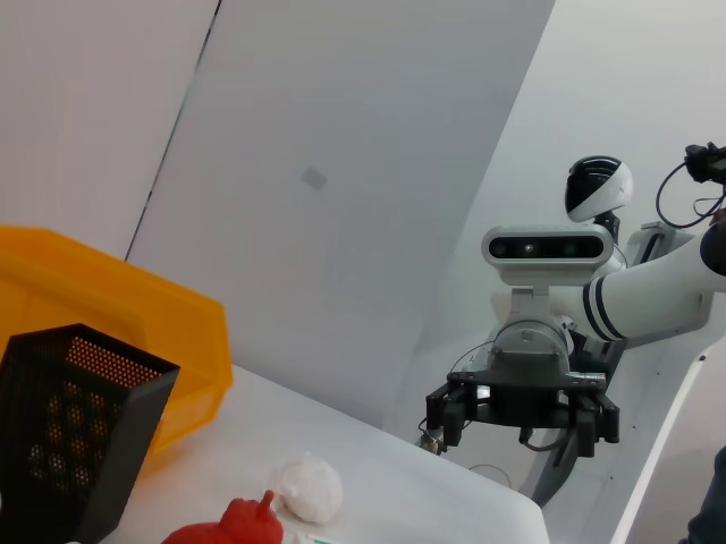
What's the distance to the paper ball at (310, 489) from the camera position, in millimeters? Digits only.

543

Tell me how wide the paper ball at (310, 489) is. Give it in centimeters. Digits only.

5.9

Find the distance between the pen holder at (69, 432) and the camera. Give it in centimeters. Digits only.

36.4

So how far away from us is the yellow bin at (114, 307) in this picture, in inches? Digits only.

18.6

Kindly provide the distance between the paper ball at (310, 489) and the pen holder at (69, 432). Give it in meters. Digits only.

0.228

